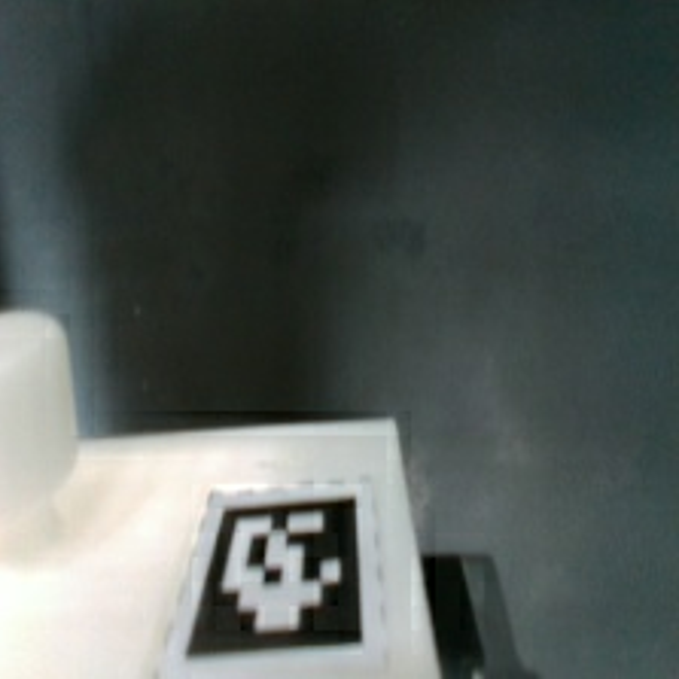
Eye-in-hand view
Give me the direct distance from the surface at (41, 165) to the surface at (324, 44). No need to be exact.
7 cm

camera to the surface at (321, 80) distance pls
No need to be exact.
12 cm

Taking depth into account, what's the distance between the surface at (494, 540) and the surface at (616, 123)? No need to be exact.
7 cm

From the surface at (443, 379), how far is the surface at (321, 80)? No need to be exact.
6 cm

How far from the camera would you say the surface at (662, 254) is? No need to be exact.
13 cm

